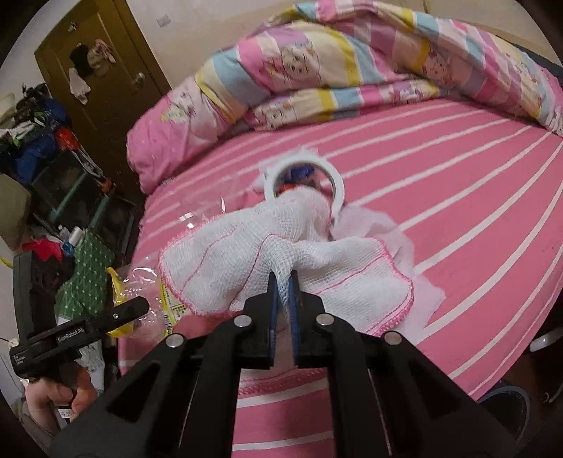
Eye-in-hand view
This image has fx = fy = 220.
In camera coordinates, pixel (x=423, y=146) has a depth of 13.1 inches.
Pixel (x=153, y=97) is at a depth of 46.3 inches.
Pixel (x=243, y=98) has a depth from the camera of 18.6 inches.
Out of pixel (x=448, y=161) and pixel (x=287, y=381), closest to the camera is pixel (x=287, y=381).
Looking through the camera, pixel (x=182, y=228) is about 15.0 inches away.
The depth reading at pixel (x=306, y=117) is 18.6 inches.
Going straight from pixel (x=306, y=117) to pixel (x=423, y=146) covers 11.0 inches.
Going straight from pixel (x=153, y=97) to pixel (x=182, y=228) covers 57.4 inches.
